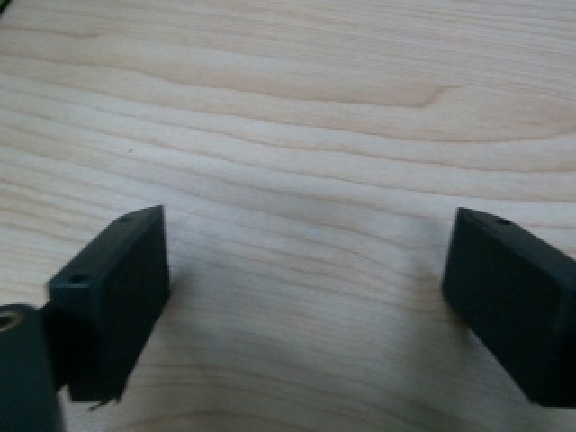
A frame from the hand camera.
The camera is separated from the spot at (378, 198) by 11.8 centimeters.
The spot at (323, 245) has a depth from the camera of 11.0 centimeters.
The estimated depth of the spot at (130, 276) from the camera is 7.0 centimeters.
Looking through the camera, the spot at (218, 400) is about 9.0 centimeters away.
